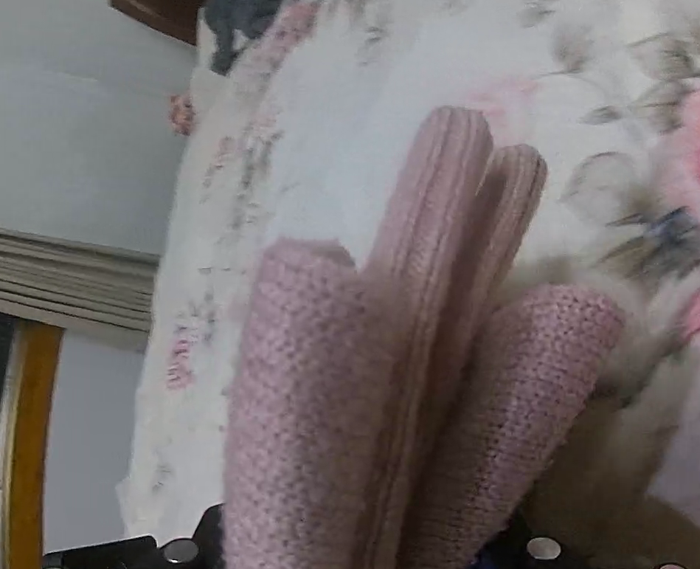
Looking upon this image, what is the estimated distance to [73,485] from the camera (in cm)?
128.7

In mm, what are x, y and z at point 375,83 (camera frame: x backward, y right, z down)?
(-403, 23, -194)

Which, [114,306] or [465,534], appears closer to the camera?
[465,534]

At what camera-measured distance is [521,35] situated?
0.741 feet

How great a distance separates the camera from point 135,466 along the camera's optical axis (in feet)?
2.949

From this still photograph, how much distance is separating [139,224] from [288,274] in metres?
1.841

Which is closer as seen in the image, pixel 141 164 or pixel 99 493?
pixel 99 493

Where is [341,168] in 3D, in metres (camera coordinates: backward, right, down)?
(-0.425, -0.009, -0.112)

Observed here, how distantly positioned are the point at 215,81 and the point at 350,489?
1.357 meters

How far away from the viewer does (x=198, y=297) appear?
780 mm

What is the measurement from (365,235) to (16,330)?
1647 mm

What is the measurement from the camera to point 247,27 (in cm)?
94.0

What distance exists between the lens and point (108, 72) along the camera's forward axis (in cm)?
176.3

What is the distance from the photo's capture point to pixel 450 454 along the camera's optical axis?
8.1 centimetres

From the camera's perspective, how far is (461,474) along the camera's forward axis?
7.9cm

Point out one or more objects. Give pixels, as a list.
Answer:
- pink garment (381, 405)

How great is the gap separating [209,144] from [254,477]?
1084 millimetres

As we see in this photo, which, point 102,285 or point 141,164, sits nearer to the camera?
point 102,285
